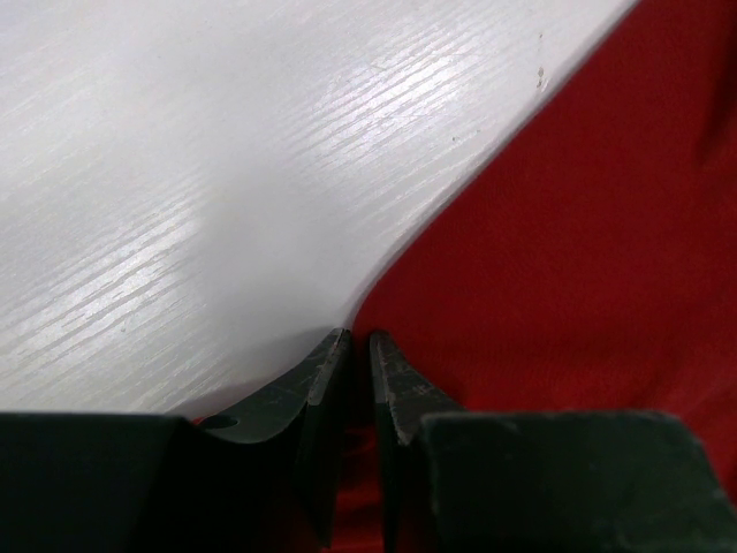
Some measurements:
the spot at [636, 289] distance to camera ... 161mm
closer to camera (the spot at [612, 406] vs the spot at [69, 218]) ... The spot at [69, 218]
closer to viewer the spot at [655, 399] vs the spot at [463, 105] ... The spot at [463, 105]
